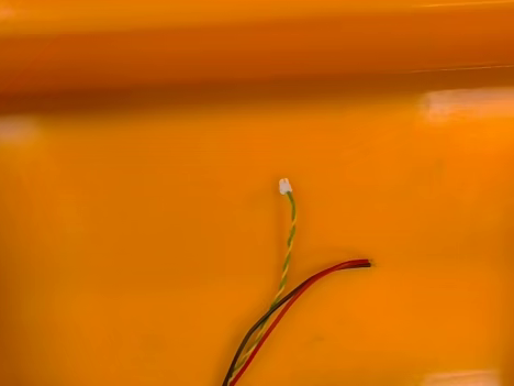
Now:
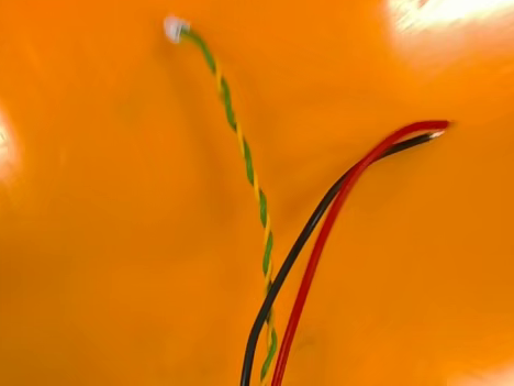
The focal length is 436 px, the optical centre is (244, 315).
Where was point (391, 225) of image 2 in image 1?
[381, 285]
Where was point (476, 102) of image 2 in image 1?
[438, 232]
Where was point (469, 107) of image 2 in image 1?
[434, 233]
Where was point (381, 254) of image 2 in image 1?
[372, 299]
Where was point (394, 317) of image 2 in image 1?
[372, 334]
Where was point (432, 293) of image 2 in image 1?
[395, 325]
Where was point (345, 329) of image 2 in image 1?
[344, 335]
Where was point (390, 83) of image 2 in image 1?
[396, 214]
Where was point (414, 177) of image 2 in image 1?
[398, 263]
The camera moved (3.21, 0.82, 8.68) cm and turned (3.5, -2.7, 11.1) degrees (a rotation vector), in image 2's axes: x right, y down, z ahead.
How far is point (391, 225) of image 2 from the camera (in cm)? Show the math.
Match in image 1: (381, 285)
Lens distortion: small
Without the rotation = (381, 285) rotated by (-3.5, 2.7, -11.1) degrees = (397, 283)
Parallax in y = 283 - 225 = 58 px
Pixels from centre = 283 - 315 = -32 px
Depth = (focal length · move down - pixels from centre · move ahead) / parallax = (436 · 0.82 - (-32) · 8.68) / 58 = (357.52 - (-277.76)) / 58 = 635.28 / 58 = 11.0 cm
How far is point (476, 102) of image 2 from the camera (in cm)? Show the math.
Match in image 1: (438, 232)
Lens distortion: small
Without the rotation = (438, 232) rotated by (-3.5, 2.7, -11.1) degrees = (443, 220)
Parallax in y = 220 - 102 = 118 px
Pixels from centre = 220 - 315 = -95 px
Depth = (focal length · move down - pixels from centre · move ahead) / parallax = (436 · 0.82 - (-95) · 8.68) / 118 = (357.52 - (-824.6)) / 118 = 1182.12 / 118 = 10.0 cm
